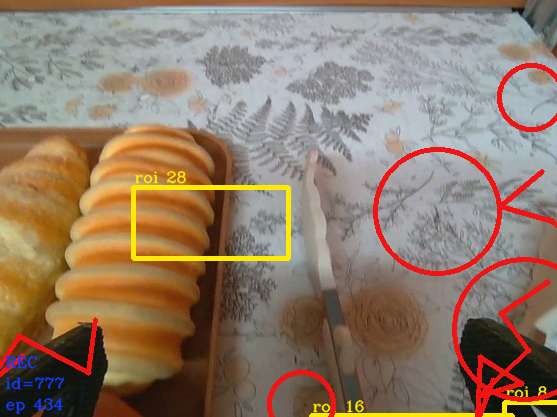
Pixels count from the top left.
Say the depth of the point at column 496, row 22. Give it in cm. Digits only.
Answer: 38.2
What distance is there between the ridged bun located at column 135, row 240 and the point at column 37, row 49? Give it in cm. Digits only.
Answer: 28.1
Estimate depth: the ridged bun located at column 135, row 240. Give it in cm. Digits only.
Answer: 16.8
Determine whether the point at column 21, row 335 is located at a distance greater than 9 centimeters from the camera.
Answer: Yes.
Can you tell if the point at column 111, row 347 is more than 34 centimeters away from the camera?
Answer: No.
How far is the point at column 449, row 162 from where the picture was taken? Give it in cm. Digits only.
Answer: 26.1
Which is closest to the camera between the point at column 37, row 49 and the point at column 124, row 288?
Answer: point at column 124, row 288
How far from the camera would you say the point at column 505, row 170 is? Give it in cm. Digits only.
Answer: 25.7
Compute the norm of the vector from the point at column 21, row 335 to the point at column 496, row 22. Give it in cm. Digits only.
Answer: 46.9
